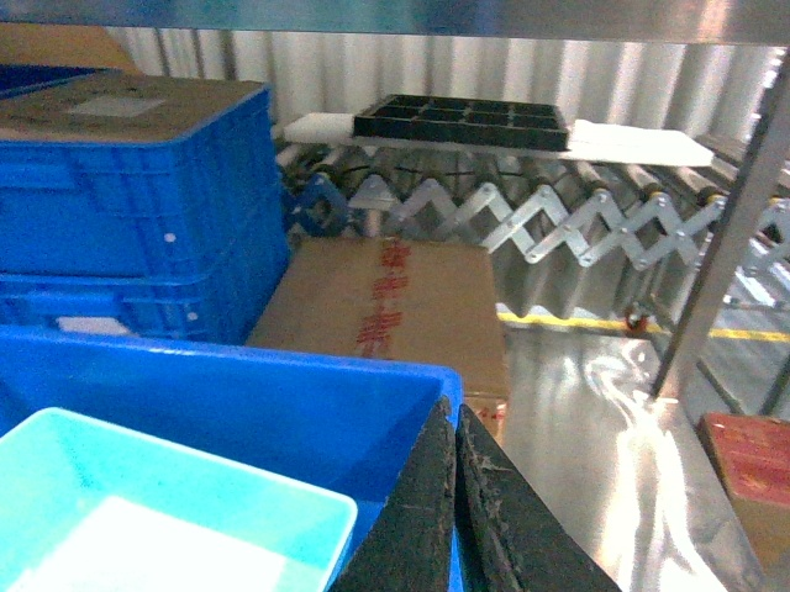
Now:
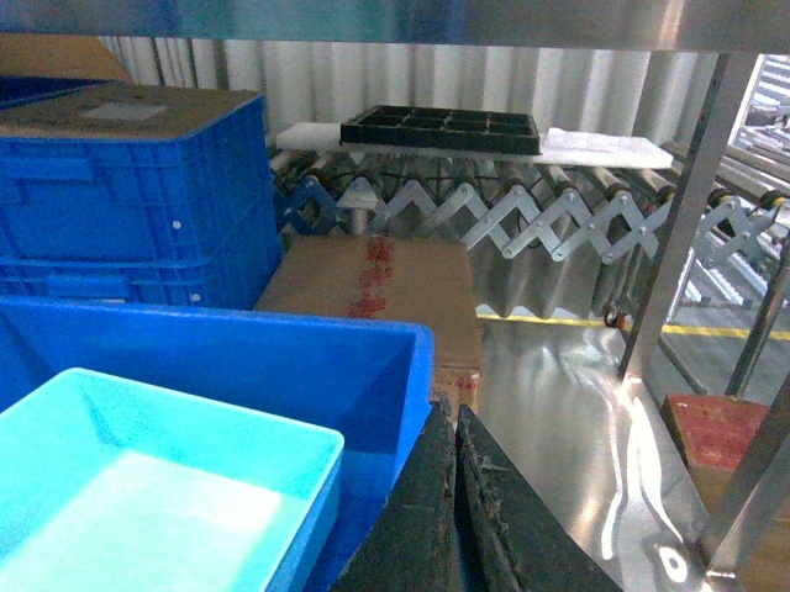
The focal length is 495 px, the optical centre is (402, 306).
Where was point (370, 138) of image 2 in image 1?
[385, 132]
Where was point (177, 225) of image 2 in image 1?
[170, 237]
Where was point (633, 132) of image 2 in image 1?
[666, 124]
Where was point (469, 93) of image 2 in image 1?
[490, 81]
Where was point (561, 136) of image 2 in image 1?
[588, 129]
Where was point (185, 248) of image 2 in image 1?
[180, 263]
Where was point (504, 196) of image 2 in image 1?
[529, 197]
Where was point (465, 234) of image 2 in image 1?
[486, 237]
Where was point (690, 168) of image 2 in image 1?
[745, 172]
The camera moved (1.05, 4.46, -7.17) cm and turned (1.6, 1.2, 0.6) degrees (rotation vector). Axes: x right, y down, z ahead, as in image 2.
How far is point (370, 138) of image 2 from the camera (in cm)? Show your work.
In image 1: (385, 132)
Lens distortion: small
With the camera's turn undone = (385, 132) rotated by (-1.6, -1.2, -0.6) degrees = (373, 147)
Disparity in y = 147 - 138 = 9 px, too small to triangulate
Estimated depth ≈ 117.9 cm
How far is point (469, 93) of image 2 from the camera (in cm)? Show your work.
In image 1: (490, 81)
Lens distortion: small
With the camera's turn undone = (490, 81) rotated by (-1.6, -1.2, -0.6) degrees = (476, 97)
Disparity in x = 476 - 469 = 7 px, too small to triangulate
Estimated depth ≈ 156.7 cm
